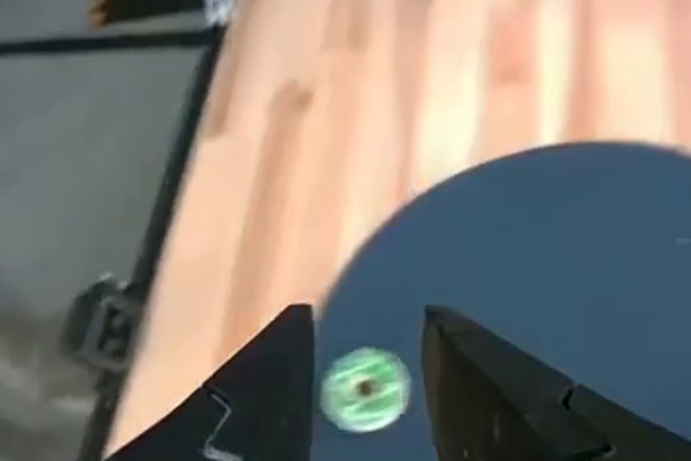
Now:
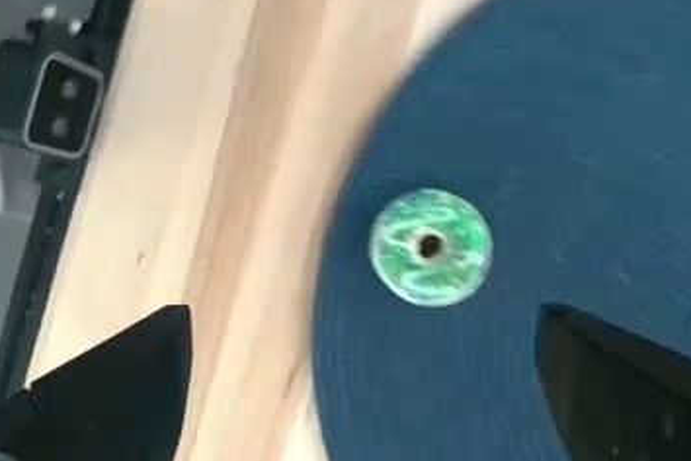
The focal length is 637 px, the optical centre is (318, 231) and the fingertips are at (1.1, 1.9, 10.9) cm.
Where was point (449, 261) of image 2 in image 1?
[378, 393]
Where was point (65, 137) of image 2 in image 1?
[115, 352]
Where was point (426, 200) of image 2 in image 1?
[356, 356]
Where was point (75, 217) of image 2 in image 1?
[119, 413]
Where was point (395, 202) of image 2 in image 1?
[335, 362]
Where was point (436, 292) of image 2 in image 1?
[370, 416]
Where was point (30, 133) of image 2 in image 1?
[92, 349]
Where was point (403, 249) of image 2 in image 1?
[341, 391]
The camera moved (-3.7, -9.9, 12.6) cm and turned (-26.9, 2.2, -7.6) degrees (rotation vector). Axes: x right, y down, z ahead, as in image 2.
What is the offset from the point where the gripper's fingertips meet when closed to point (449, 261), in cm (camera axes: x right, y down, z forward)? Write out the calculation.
Match in image 1: (378, 393)
Lens distortion: small
Without the rotation = (378, 393) rotated by (26.9, -2.2, 7.6) degrees = (351, 94)
Disparity in y = 94 − 261 = -167 px
Pixels from centre = 94 − 231 = -137 px
Depth = (focal length × move down − pixels from centre × move ahead) ÷ disparity = (637 × (-9.9) − (-137) × 12.6) ÷ (-167) = (-6306.3 − (-1726.2)) ÷ (-167) = -4580.1 ÷ (-167) = 27.4 cm
Right of the camera = (x − centre x) × depth ÷ focal length = (449 − 318) × 27.4 ÷ 637 = 5.6 cm
Down from the camera = (y − centre y) × depth ÷ focal length = (261 − 231) × 27.4 ÷ 637 = 1.3 cm
From the fingertips = (right, down, depth) − fingertips = (5.6, 1.3, 27.4) − (1.1, 1.9, 10.9) = (4.5, -0.6, 16.5) cm
If I closed now, would that point be between the fingertips? no
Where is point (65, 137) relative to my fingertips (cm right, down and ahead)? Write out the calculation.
Match in image 1: (115, 352)
Lens distortion: small
Without the rotation = (115, 352) rotated by (26.9, -2.2, 7.6) degrees = (86, 15)
Disparity in y = 15 − 137 = -122 px
Pixels from centre = 15 − 231 = -216 px
Depth = (focal length × move down − pixels from centre × move ahead) ÷ disparity = (637 × (-9.9) − (-216) × 12.6) ÷ (-122) = (-6306.3 − (-2721.6)) ÷ (-122) = -3584.7 ÷ (-122) = 29.4 cm
Right of the camera = (x − centre x) × depth ÷ focal length = (65 − 318) × 29.4 ÷ 637 = -11.7 cm
Down from the camera = (y − centre y) × depth ÷ focal length = (137 − 231) × 29.4 ÷ 637 = -4.3 cm
From the fingertips = (right, down, depth) − fingertips = (-11.7, -4.3, 29.4) − (1.1, 1.9, 10.9) = (-12.8, -6.2, 18.5) cm
If I closed now, would that point be between the fingertips? no
